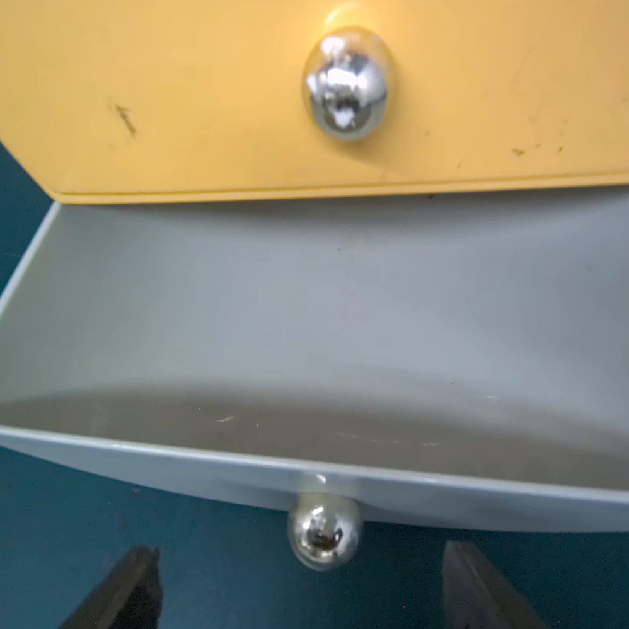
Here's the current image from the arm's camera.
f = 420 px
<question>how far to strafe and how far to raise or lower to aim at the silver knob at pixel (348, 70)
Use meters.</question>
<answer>Move the gripper 0.009 m to the right and 0.095 m up.</answer>
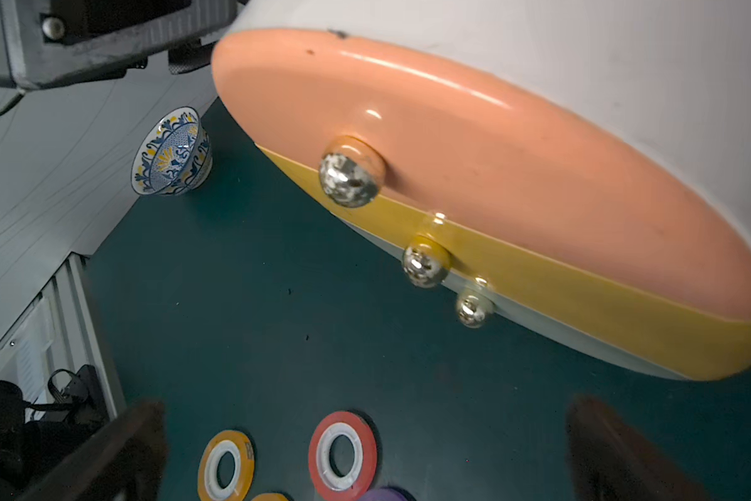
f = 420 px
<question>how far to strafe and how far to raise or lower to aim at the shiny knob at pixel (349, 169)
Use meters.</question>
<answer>Move the gripper 0.005 m to the left and 0.043 m up.</answer>
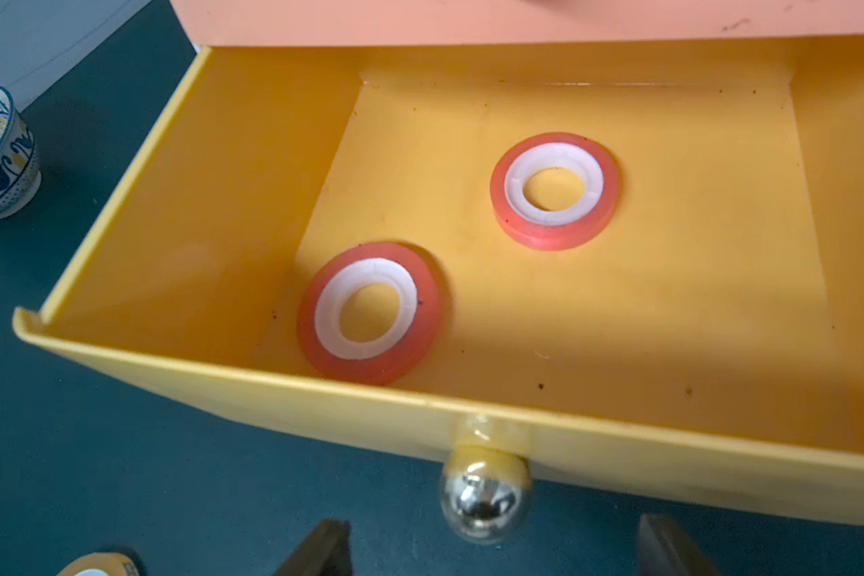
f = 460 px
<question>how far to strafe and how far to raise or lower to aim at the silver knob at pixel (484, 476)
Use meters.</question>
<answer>Move the gripper 0.003 m to the left and 0.004 m up.</answer>
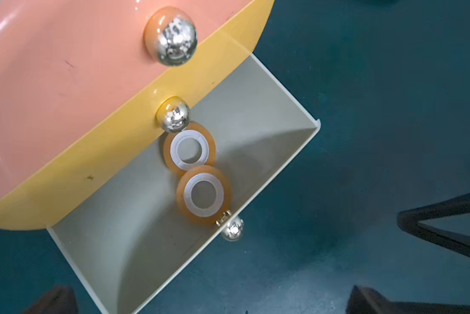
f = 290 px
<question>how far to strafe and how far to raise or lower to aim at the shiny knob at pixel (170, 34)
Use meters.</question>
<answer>Move the gripper 0.017 m to the left and 0.072 m up.</answer>
